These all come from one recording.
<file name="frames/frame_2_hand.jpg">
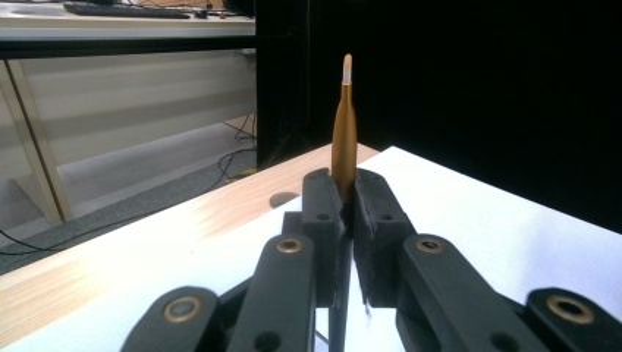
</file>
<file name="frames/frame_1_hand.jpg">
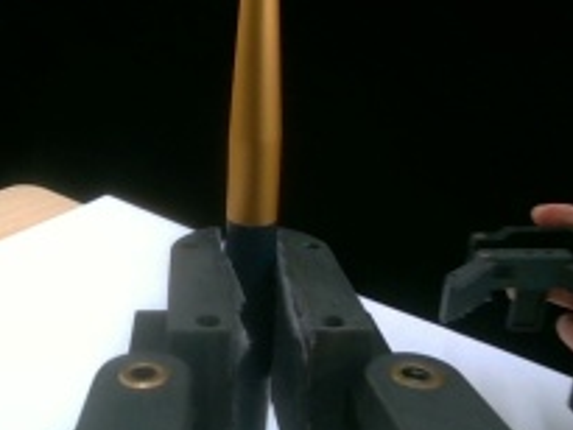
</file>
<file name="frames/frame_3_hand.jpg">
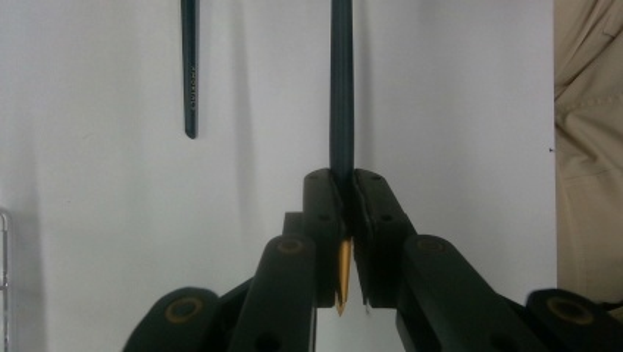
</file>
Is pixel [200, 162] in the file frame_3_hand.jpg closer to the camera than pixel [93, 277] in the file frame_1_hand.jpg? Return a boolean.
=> True
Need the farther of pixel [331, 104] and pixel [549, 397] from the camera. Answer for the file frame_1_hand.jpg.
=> pixel [331, 104]
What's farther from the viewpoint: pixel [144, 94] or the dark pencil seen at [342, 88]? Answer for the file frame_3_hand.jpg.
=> pixel [144, 94]
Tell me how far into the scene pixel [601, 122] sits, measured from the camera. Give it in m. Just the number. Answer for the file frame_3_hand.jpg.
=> 0.258
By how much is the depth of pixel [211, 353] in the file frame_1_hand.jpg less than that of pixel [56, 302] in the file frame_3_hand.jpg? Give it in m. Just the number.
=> 0.095
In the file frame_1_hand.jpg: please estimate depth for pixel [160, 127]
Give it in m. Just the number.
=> 1.273
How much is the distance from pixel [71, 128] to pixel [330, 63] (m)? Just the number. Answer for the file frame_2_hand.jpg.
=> 1.020
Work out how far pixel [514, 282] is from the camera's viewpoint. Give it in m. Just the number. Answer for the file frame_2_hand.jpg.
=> 0.315
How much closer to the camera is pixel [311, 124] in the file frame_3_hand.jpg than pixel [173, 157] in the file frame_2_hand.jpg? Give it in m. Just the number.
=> 1.541
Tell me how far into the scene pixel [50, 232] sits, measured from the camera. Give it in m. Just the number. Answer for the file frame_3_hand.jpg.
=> 0.172
